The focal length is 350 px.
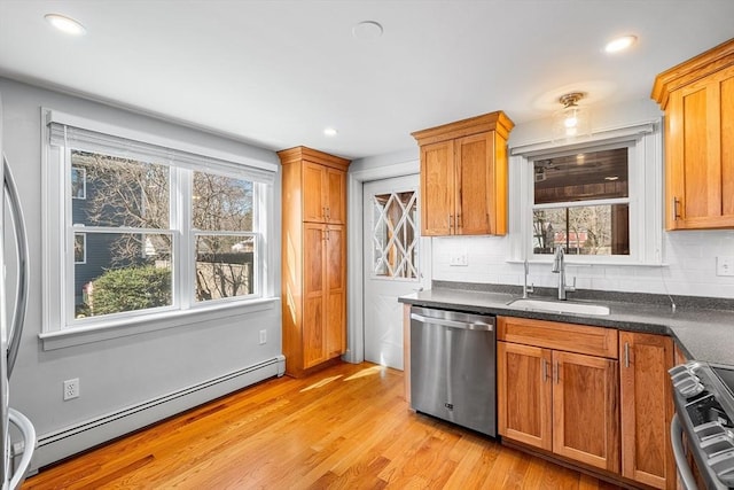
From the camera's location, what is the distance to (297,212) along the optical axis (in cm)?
349

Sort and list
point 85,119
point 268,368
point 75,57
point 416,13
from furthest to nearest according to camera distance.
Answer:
point 268,368, point 85,119, point 75,57, point 416,13

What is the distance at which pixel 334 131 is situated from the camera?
297 cm

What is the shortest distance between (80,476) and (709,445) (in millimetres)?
2884

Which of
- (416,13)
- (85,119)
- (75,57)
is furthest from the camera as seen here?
(85,119)

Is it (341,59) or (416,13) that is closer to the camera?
(416,13)

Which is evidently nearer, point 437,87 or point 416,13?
point 416,13

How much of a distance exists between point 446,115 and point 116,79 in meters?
2.14

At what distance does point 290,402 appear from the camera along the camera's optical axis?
2971 mm

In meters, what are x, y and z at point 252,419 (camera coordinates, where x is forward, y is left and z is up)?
(2.68, 0.87, -1.34)

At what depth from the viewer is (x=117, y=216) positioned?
2535 mm

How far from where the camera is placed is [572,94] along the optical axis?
2.28m

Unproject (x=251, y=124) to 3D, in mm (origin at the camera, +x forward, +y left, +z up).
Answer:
(2801, 922, 963)

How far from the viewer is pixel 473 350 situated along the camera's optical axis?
7.80 feet

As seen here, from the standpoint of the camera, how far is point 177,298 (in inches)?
113

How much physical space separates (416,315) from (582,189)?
1580mm

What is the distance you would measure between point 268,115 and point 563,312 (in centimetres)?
241

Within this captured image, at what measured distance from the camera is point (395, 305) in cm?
379

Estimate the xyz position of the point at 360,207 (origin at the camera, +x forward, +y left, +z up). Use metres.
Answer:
(3.98, 0.07, 0.43)

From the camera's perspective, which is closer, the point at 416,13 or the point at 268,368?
the point at 416,13

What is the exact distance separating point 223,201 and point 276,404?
185 cm

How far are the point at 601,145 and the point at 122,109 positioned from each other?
135 inches

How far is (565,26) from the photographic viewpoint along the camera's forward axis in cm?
158
